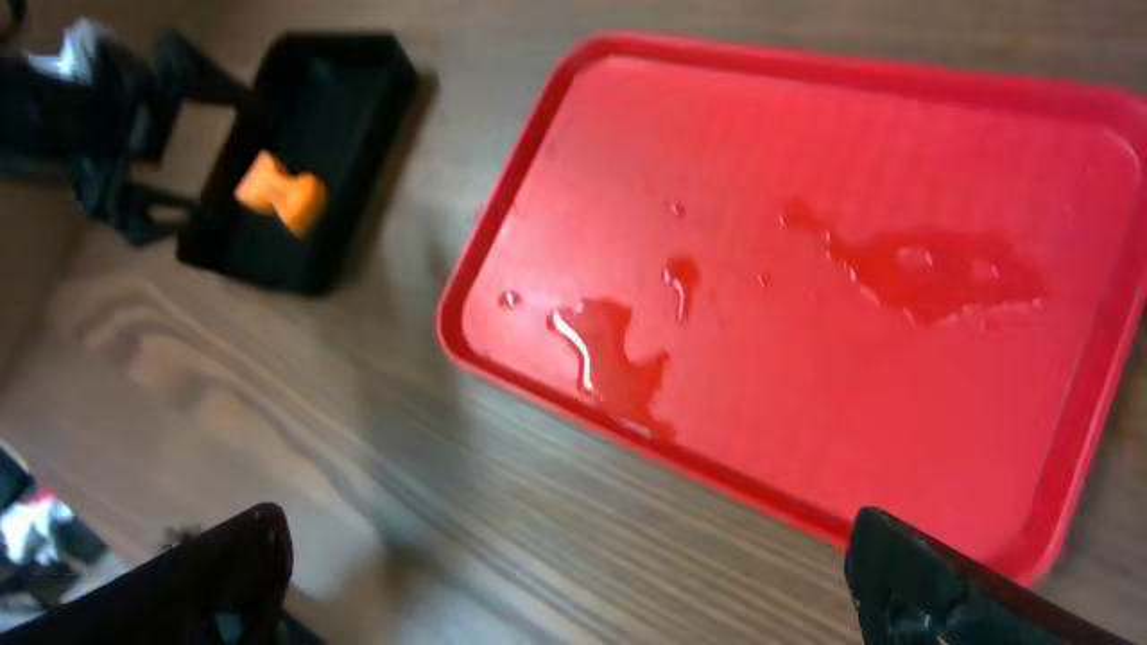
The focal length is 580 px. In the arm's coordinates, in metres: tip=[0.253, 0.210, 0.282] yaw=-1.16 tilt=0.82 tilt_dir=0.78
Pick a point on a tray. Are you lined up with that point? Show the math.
Tray: pixel (798, 278)
Where the gripper would land if lowered straight down: (741, 521)
Offset right in the image: about 0.048 m
Offset up in the image: about 0.151 m
Image right, in the arm's axes = (cos(yaw), sin(yaw)) = (cos(-1.16), sin(-1.16)) = (0.399, -0.917)
Image up, in the arm's axes = (-sin(yaw), cos(yaw)) = (0.917, 0.399)
Move = offset right * image right + offset up * image up = 0.048 * (0.399, -0.917) + 0.151 * (0.917, 0.399) = (0.158, 0.016) m
Target = tip + move = (0.253, 0.210) + (0.158, 0.016) = (0.411, 0.226) m
Length of the move = sqrt(0.158^2 + 0.016^2) = 0.159 m
Lined up (within 0.02 m)? 0.159 >= 0.02, so no
